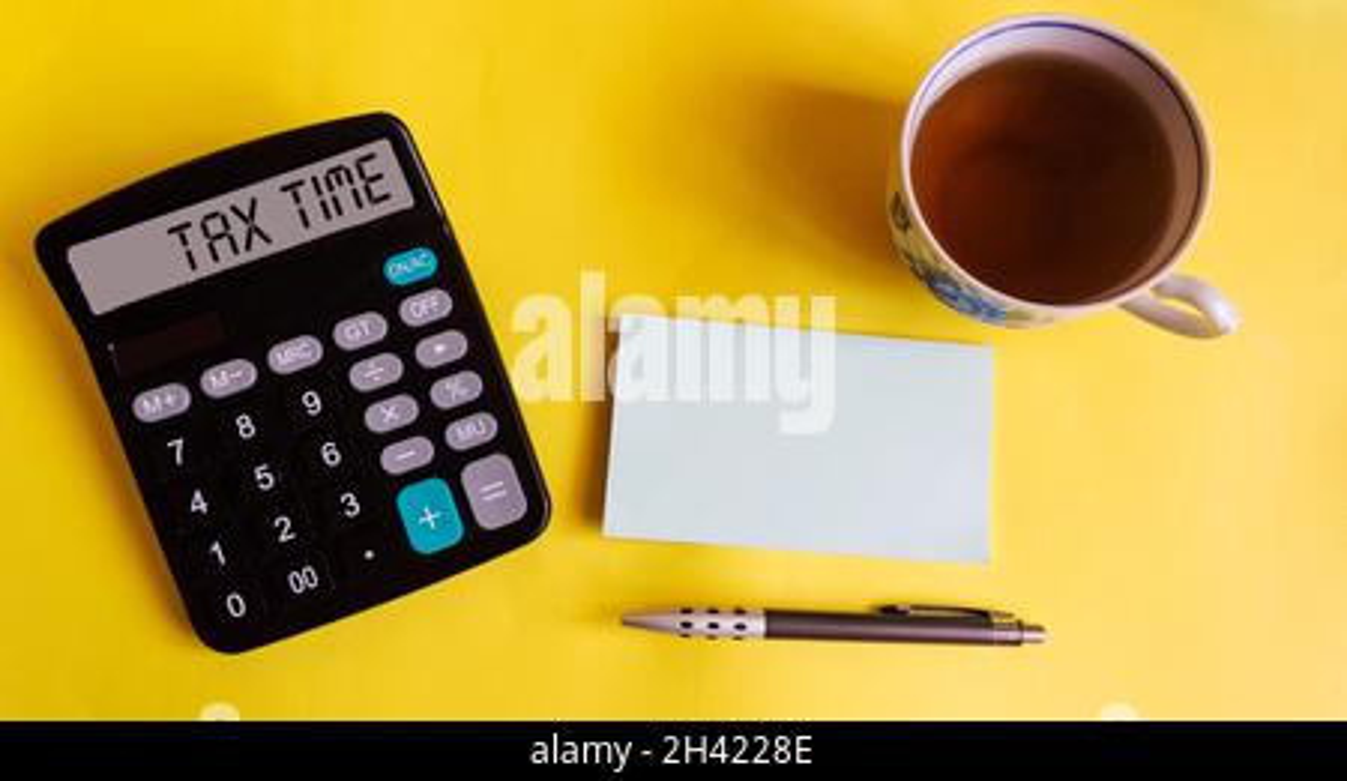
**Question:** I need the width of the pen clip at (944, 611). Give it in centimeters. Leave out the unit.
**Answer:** 0.4

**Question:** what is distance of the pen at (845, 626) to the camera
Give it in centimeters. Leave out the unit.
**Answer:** 56.0

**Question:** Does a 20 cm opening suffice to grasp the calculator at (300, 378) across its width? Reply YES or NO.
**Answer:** YES.

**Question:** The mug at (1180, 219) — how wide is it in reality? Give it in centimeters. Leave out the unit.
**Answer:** 9.7

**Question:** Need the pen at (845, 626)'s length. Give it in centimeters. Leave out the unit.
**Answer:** 13.7

